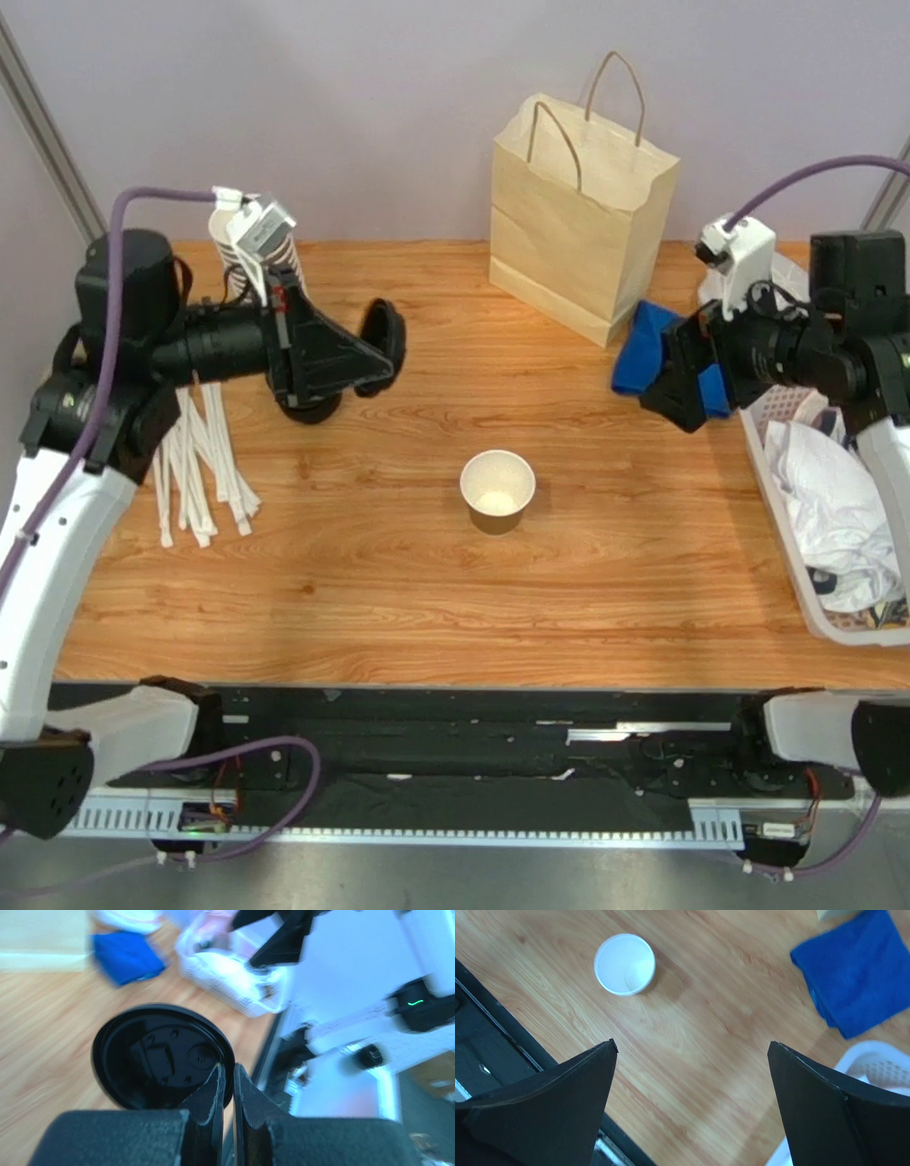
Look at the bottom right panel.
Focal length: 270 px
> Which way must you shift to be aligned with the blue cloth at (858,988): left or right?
right
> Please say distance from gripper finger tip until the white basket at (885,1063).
approximately 31.1cm
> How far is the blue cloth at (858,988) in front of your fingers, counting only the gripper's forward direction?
approximately 20.6cm
